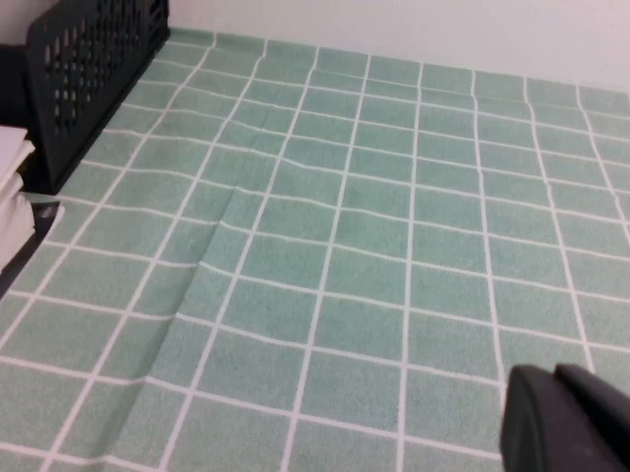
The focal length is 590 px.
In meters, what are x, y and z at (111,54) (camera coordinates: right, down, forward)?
(-0.134, -0.130, 0.412)

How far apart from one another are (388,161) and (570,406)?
347 mm

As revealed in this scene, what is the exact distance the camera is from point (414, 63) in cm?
54.8

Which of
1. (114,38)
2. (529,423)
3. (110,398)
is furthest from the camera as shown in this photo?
(114,38)

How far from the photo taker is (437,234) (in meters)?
0.38

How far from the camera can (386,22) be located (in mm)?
533

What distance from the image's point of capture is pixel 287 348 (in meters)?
0.30

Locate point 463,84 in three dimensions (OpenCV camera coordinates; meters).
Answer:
(0.138, -0.141, 0.529)

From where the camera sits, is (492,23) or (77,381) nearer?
(77,381)

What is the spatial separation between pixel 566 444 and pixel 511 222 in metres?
0.33

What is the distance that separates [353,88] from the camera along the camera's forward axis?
50.4cm

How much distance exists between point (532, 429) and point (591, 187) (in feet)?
1.27

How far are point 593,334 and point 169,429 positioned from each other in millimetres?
228

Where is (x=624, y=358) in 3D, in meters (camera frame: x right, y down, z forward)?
(0.168, 0.061, 0.318)

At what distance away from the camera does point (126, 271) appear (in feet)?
1.05

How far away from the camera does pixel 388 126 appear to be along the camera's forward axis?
0.47 m

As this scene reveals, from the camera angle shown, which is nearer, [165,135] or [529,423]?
[529,423]

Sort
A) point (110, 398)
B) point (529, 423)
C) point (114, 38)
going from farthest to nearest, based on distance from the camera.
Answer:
point (114, 38) > point (110, 398) > point (529, 423)

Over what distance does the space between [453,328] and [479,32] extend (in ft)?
1.06

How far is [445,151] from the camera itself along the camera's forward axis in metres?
0.45

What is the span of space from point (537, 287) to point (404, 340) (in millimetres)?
97

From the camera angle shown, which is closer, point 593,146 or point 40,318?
point 40,318

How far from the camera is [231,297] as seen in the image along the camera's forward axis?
1.037 feet
